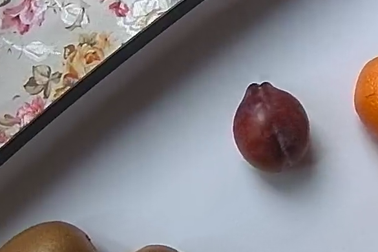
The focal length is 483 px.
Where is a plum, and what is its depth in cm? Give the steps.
Position in the image: (270, 128)
Endpoints: (254, 167), (290, 93)
Apparent size = √((290 - 254)² + (167 - 93)²) = 82 px
Actual size ≈ 3.7 cm
Distance = focal length · actual size / apparent size = 483 · 3.7 / 82 = 21.8 cm
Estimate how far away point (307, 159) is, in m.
0.23
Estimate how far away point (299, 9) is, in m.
0.24
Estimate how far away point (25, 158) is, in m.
0.23
